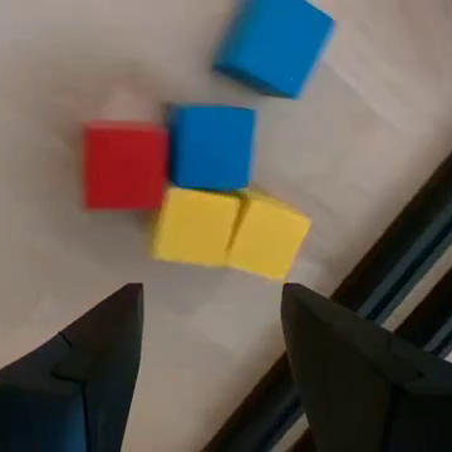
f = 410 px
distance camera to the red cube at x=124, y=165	15cm
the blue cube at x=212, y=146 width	3cm
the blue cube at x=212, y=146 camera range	15cm
